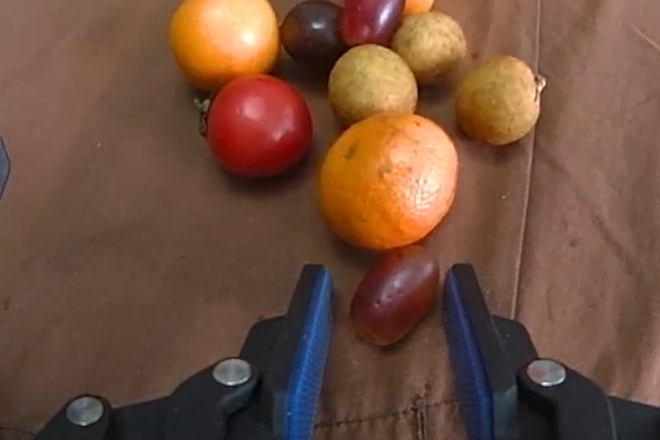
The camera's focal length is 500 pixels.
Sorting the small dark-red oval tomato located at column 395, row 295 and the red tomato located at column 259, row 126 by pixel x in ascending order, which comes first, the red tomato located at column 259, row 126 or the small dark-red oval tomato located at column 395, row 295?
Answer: the red tomato
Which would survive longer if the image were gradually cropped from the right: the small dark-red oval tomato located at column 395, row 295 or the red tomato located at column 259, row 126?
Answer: the red tomato
